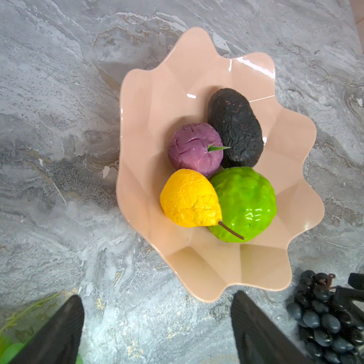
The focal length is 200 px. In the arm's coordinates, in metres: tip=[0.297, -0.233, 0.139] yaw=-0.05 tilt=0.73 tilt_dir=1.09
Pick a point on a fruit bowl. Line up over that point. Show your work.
Fruit bowl: at (148, 126)
Going straight down, the gripper lands at: (111, 263)
Gap right in the image ~ 0.028 m
Gap up in the image ~ 0.131 m
Image right, in the arm's axes = (cos(yaw), sin(yaw)) = (cos(-0.05), sin(-0.05)) = (0.999, -0.050)
Image up, in the arm's axes = (-sin(yaw), cos(yaw)) = (0.050, 0.999)
Move = gap right * image right + gap up * image up = 0.028 * (0.999, -0.050) + 0.131 * (0.050, 0.999) = (0.035, 0.129) m
Goal = tip + move = (0.297, -0.233) + (0.035, 0.129) = (0.332, -0.104) m
Length of the move = sqrt(0.035**2 + 0.129**2) = 0.134 m
Lined up already (within 0.02 m)? 0.134 >= 0.02, so no
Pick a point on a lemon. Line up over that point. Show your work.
Lemon: at (186, 198)
Going straight down, the gripper lands at: (111, 263)
Gap right in the image ~ 0.052 m
Gap up in the image ~ 0.056 m
Image right, in the arm's axes = (cos(yaw), sin(yaw)) = (cos(-0.05), sin(-0.05)) = (0.999, -0.050)
Image up, in the arm's axes = (-sin(yaw), cos(yaw)) = (0.050, 0.999)
Move = gap right * image right + gap up * image up = 0.052 * (0.999, -0.050) + 0.056 * (0.050, 0.999) = (0.055, 0.053) m
Goal = tip + move = (0.297, -0.233) + (0.055, 0.053) = (0.352, -0.180) m
Length of the move = sqrt(0.055**2 + 0.053**2) = 0.076 m
Lined up already (within 0.02 m)? 0.076 >= 0.02, so no
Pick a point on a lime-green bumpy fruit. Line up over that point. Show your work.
Lime-green bumpy fruit: at (243, 202)
Going straight down, the gripper lands at: (111, 263)
Gap right in the image ~ 0.108 m
Gap up in the image ~ 0.054 m
Image right, in the arm's axes = (cos(yaw), sin(yaw)) = (cos(-0.05), sin(-0.05)) = (0.999, -0.050)
Image up, in the arm's axes = (-sin(yaw), cos(yaw)) = (0.050, 0.999)
Move = gap right * image right + gap up * image up = 0.108 * (0.999, -0.050) + 0.054 * (0.050, 0.999) = (0.111, 0.049) m
Goal = tip + move = (0.297, -0.233) + (0.111, 0.049) = (0.408, -0.184) m
Length of the move = sqrt(0.111**2 + 0.049**2) = 0.121 m
Lined up already (within 0.02 m)? 0.121 >= 0.02, so no
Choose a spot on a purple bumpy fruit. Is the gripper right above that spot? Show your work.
Purple bumpy fruit: at (195, 149)
Going straight down, the gripper lands at: (111, 263)
Gap right in the image ~ 0.067 m
Gap up in the image ~ 0.102 m
Image right, in the arm's axes = (cos(yaw), sin(yaw)) = (cos(-0.05), sin(-0.05)) = (0.999, -0.050)
Image up, in the arm's axes = (-sin(yaw), cos(yaw)) = (0.050, 0.999)
Move = gap right * image right + gap up * image up = 0.067 * (0.999, -0.050) + 0.102 * (0.050, 0.999) = (0.072, 0.099) m
Goal = tip + move = (0.297, -0.233) + (0.072, 0.099) = (0.369, -0.134) m
Length of the move = sqrt(0.072**2 + 0.099**2) = 0.122 m
Lined up (within 0.02 m)? 0.122 >= 0.02, so no
